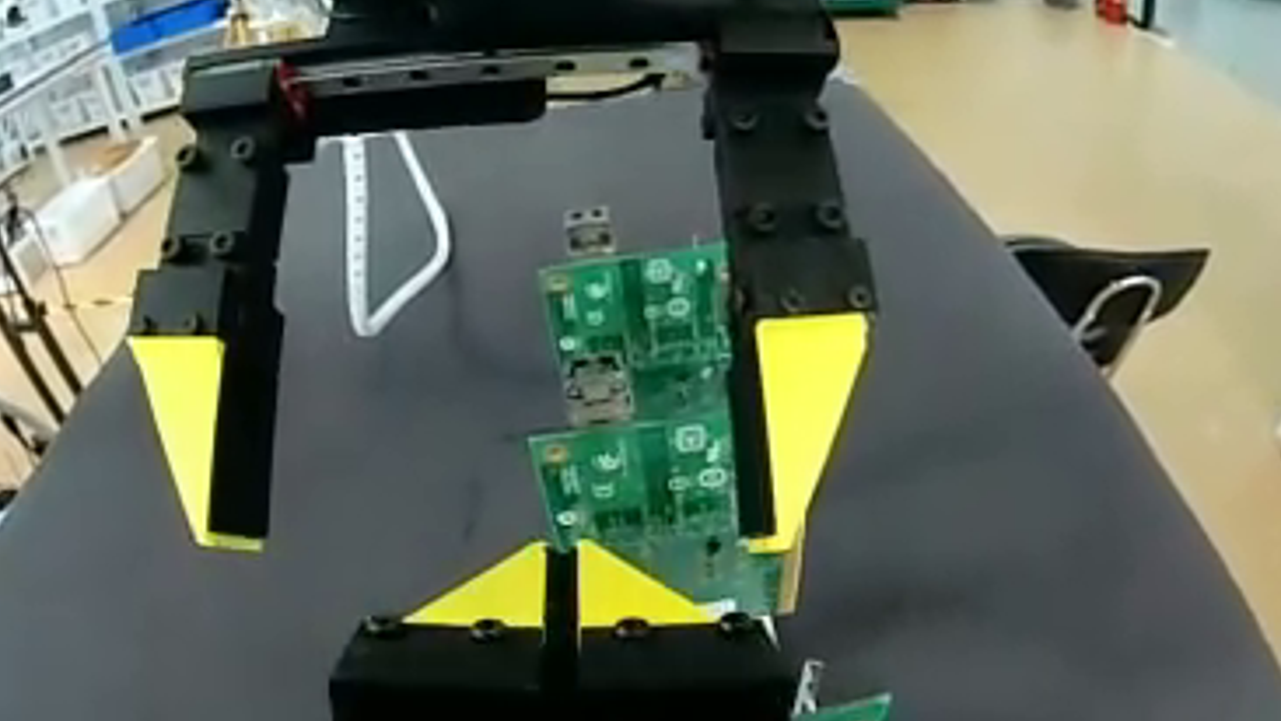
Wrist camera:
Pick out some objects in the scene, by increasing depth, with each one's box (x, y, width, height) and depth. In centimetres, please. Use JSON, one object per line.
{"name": "green circuit board", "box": [528, 406, 260, 206], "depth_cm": 18.6}
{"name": "green circuit board", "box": [542, 242, 186, 182], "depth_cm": 25.1}
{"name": "black chair", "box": [1004, 238, 207, 140], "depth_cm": 73.3}
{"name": "white storage bin", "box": [38, 178, 81, 88], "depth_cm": 261.4}
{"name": "white storage bin", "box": [108, 136, 56, 78], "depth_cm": 295.6}

